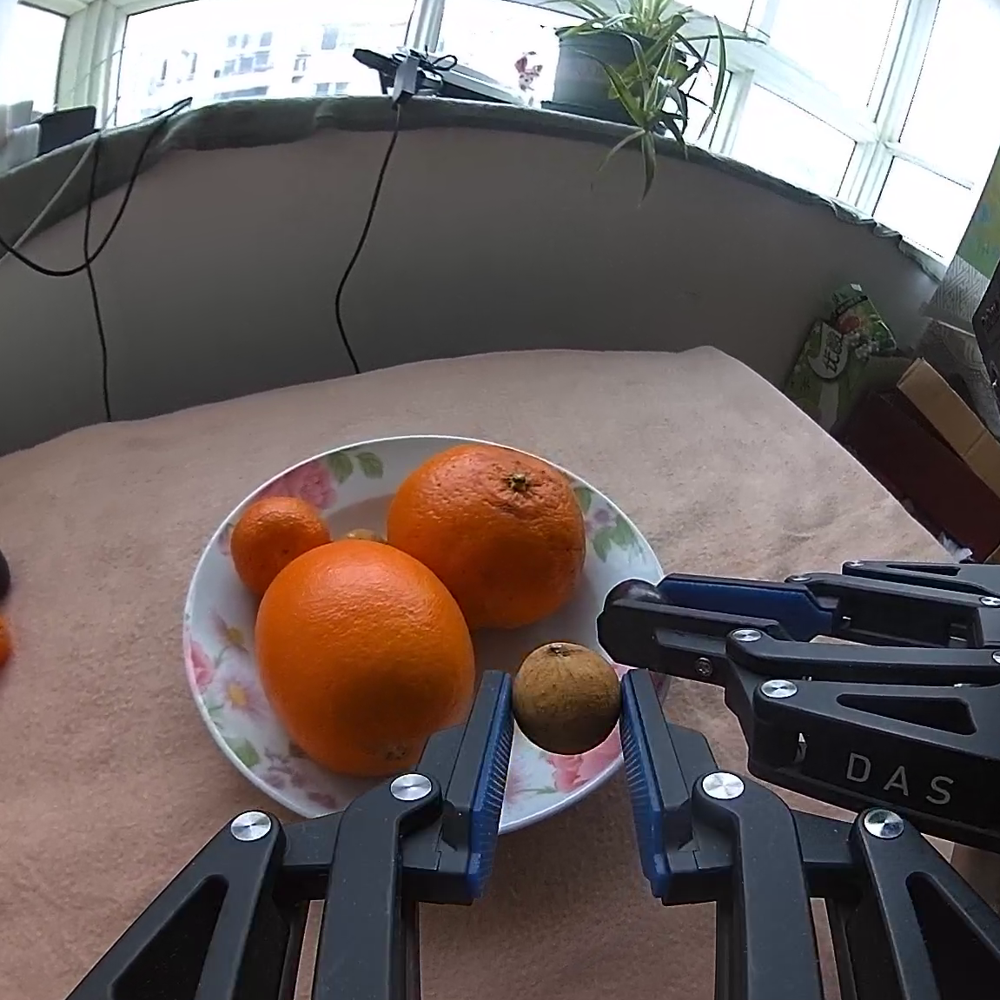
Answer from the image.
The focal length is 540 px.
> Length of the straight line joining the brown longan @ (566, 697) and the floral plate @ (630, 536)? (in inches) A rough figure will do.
The 3D distance between the brown longan @ (566, 697) and the floral plate @ (630, 536) comes to 5 inches.
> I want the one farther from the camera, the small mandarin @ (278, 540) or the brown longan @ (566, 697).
Checking the small mandarin @ (278, 540) against the brown longan @ (566, 697), the farther from the camera turns out to be the small mandarin.
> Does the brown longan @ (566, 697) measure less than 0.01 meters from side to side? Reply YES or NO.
NO
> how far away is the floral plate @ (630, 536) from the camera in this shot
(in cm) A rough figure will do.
Relative to the camera, the floral plate @ (630, 536) sits at a depth of 22 centimeters.
